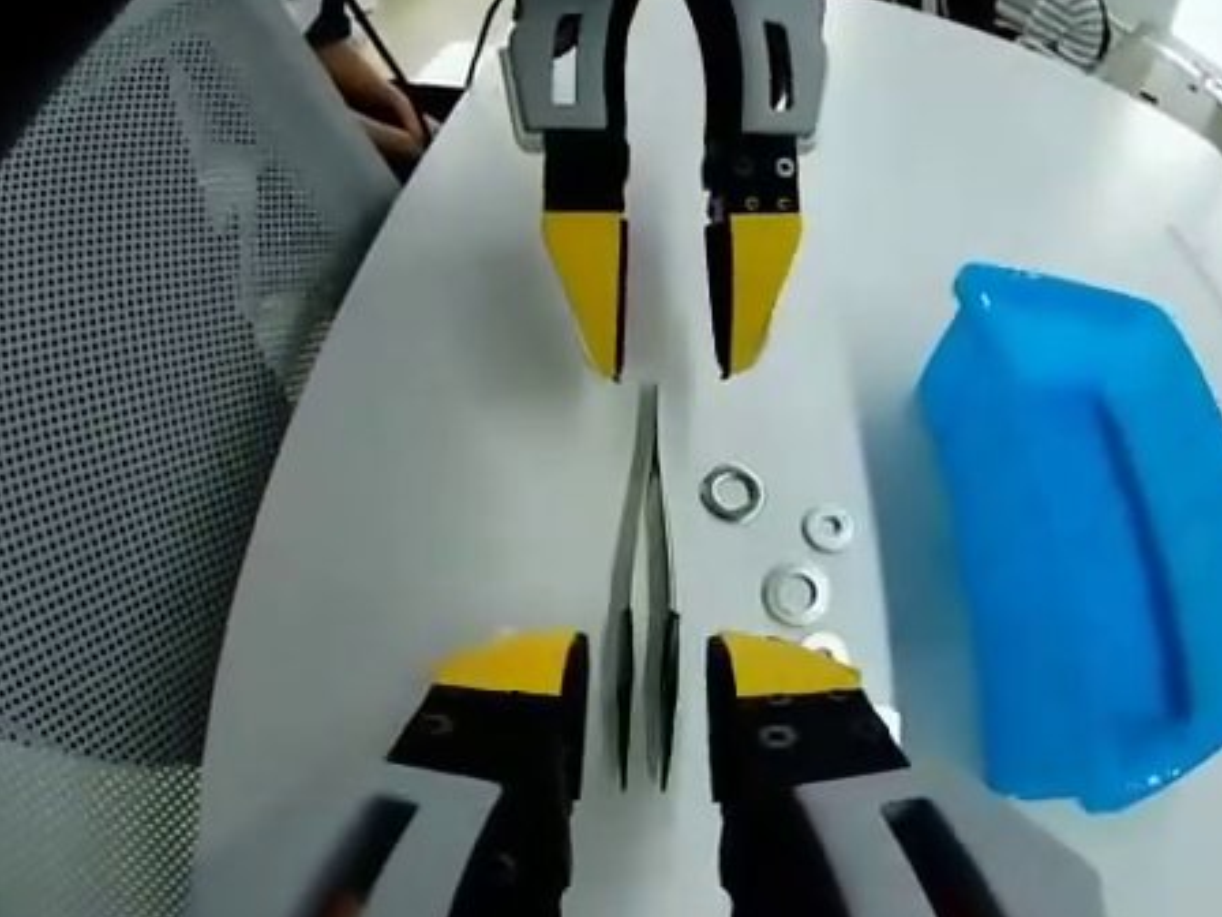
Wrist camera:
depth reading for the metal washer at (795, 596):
152mm
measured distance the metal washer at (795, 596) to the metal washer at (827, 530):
24mm
